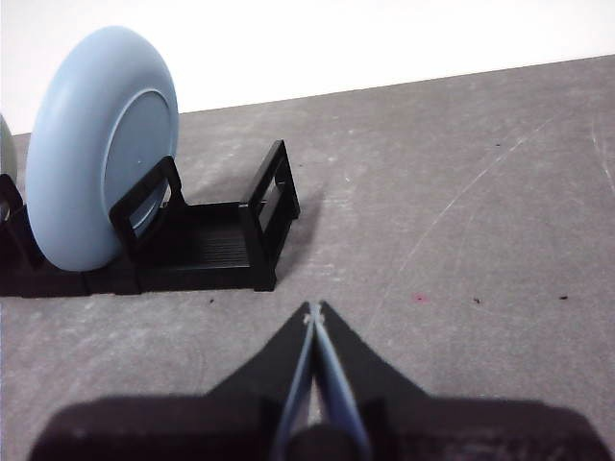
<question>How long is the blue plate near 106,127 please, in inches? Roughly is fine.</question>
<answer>I'd say 7 in.</answer>
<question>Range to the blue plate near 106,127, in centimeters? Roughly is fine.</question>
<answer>Looks like 29 cm.</answer>
